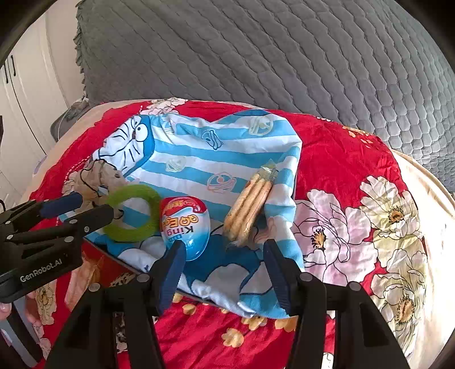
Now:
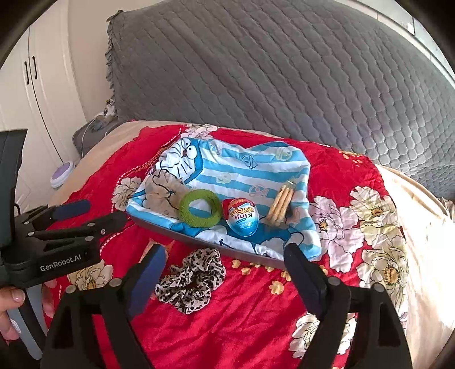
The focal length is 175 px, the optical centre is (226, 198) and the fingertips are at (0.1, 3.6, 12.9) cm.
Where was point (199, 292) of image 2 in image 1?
[122, 333]
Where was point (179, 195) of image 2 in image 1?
[110, 194]
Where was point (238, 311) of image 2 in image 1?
[178, 360]
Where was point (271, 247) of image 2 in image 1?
[221, 286]
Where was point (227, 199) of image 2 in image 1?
[168, 198]
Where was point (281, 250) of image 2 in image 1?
[235, 294]
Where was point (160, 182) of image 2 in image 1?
[89, 178]
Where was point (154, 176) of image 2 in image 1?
[84, 171]
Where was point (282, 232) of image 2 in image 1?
[246, 257]
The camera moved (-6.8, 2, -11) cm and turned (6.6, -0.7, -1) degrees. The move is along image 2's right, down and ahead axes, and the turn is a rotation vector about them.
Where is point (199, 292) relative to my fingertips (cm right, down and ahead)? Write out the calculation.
In image 1: (122, 333)
Lens distortion: too large to triangulate
Depth by eye ~ 20.5 cm
Right of the camera ~ -3.6 cm
Down from the camera ~ 12.4 cm
From the fingertips = (right, down, depth) - fingertips = (-3.6, 12.4, 20.5) - (0.1, 3.6, 12.9) = (-3.7, 8.8, 7.6) cm
Between the fingers? no
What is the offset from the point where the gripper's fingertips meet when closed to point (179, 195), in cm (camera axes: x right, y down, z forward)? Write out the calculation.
In image 1: (110, 194)
Lens distortion: too large to triangulate
Depth by eye ~ 29.9 cm
Right of the camera = (x - centre x) * depth / focal length = (179 - 226) * 29.9 / 175 = -8.0 cm
Down from the camera = (y - centre y) * depth / focal length = (195 - 198) * 29.9 / 175 = -0.5 cm
From the fingertips = (right, down, depth) - fingertips = (-8.0, -0.5, 29.9) - (0.1, 3.6, 12.9) = (-8.1, -4.1, 17.0) cm
Between the fingers? no
